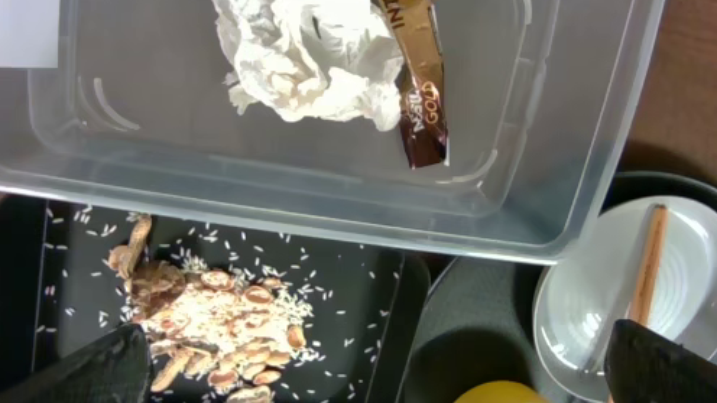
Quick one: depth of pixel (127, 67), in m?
0.302 m
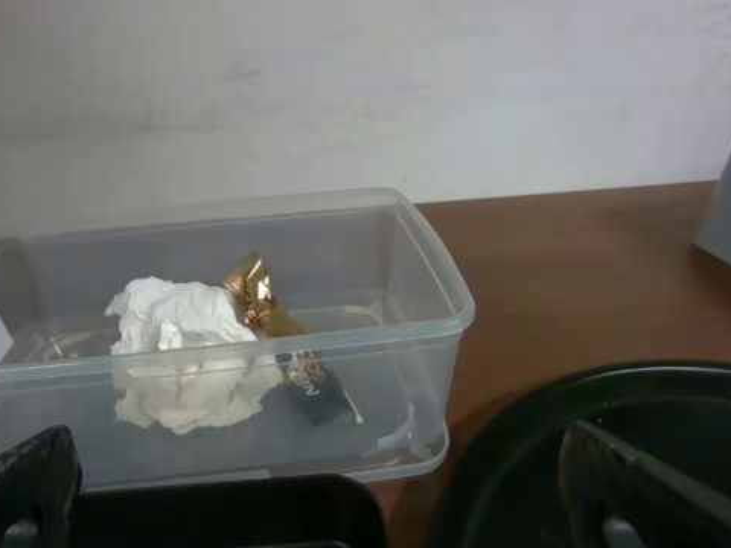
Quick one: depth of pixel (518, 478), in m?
0.284 m
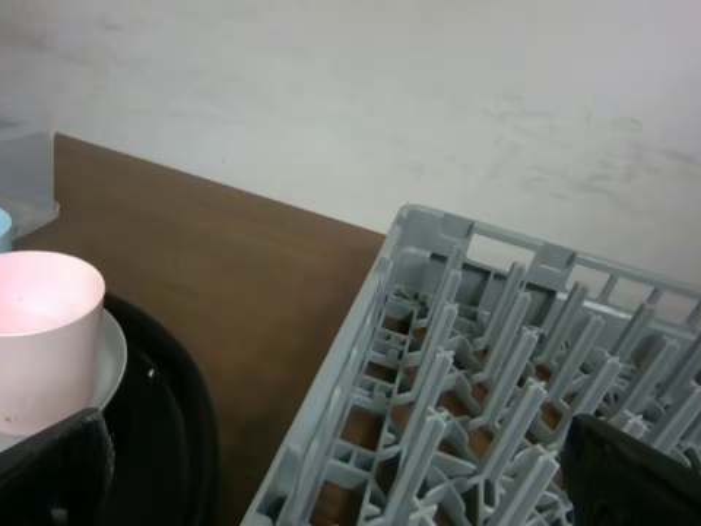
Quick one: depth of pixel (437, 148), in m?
0.582 m
